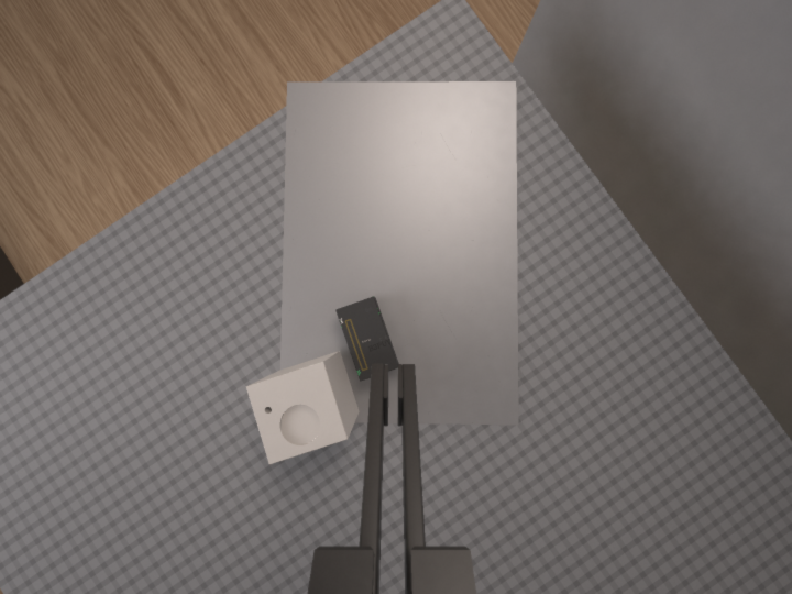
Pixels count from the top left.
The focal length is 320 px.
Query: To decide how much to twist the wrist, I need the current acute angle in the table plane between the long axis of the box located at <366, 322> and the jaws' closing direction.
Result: 70°
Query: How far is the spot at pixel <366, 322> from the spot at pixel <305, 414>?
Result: 10cm
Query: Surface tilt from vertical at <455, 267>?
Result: 90°
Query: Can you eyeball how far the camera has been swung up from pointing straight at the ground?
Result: 3°
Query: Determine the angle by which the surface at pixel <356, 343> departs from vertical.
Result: 90°
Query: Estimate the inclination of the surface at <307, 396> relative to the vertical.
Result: 90°
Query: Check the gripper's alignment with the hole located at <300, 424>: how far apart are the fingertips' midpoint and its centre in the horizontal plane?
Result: 11cm
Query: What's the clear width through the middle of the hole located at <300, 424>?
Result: 3cm
